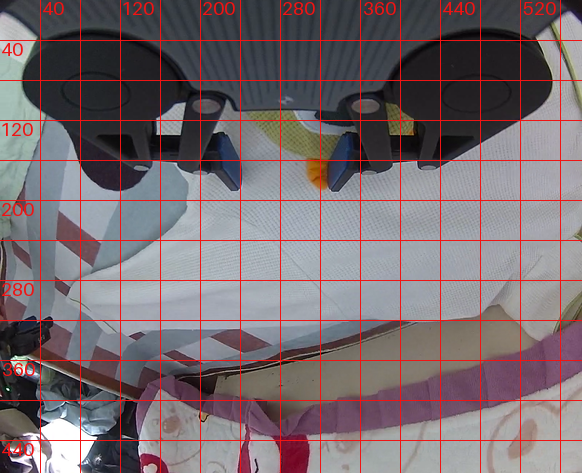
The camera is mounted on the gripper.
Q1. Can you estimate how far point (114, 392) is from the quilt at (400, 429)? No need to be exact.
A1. 24in.

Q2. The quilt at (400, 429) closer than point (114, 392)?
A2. Yes.

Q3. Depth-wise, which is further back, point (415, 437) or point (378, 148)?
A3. Point (415, 437).

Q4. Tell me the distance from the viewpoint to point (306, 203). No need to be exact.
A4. 7in.

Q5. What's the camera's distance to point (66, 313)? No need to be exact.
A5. 17in.

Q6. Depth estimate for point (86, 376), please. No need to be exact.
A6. 17in.

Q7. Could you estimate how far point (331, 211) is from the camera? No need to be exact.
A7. 7in.

